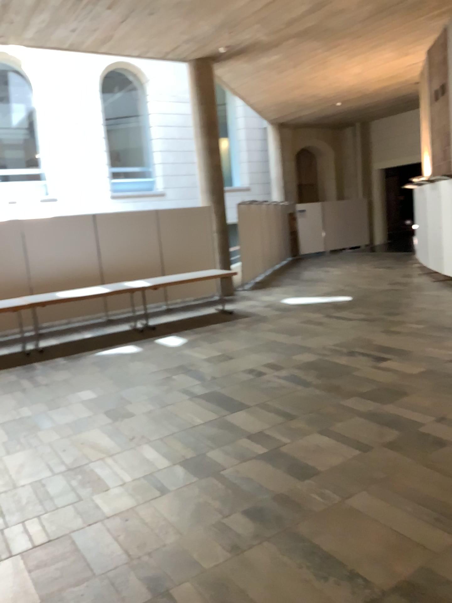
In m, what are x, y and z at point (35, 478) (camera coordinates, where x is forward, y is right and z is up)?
(3.38, -1.27, -1.22)

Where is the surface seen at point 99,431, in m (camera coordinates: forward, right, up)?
(4.06, -1.01, -1.09)

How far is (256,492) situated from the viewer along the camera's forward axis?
292cm

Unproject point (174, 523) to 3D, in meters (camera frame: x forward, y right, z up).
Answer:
(2.70, -0.27, -1.22)

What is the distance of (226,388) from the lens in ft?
15.9

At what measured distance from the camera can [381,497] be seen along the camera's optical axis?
2.76 meters

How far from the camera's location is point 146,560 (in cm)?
242

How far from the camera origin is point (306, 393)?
4.48m

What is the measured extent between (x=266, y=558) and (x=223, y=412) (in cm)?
191

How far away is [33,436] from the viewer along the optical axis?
13.4ft

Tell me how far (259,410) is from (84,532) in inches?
72.8

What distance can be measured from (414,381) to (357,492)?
1.93 metres

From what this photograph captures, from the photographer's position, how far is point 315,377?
4895 millimetres

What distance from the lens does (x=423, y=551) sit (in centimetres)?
230

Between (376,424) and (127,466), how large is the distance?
1.80 metres

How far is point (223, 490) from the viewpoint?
9.77 feet
